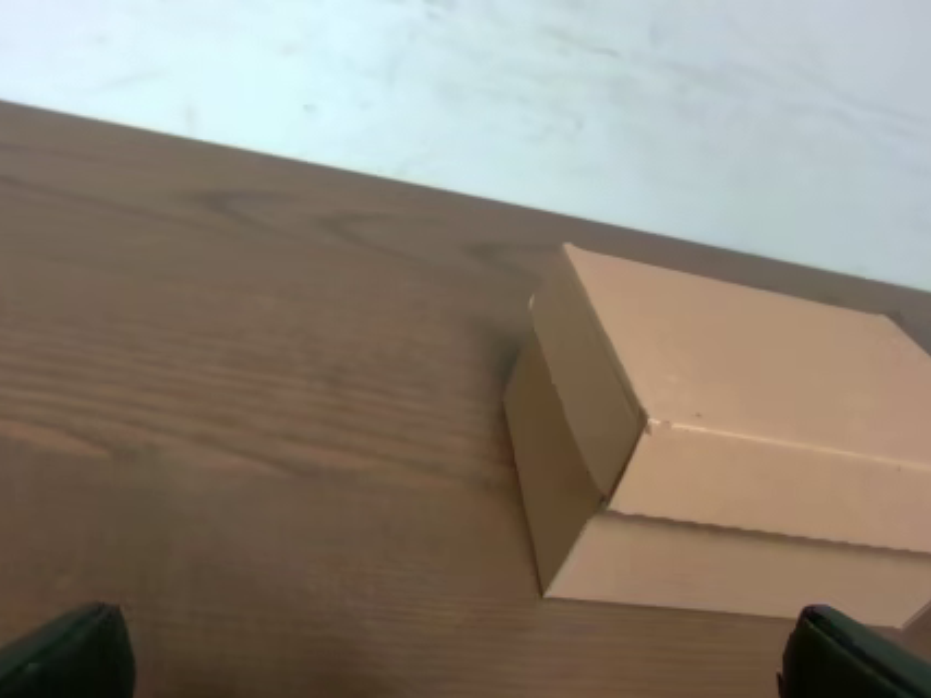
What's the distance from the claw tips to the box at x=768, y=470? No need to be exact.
20 centimetres
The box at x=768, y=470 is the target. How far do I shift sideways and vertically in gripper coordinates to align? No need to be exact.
12 centimetres right and 7 centimetres down
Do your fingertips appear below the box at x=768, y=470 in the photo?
yes
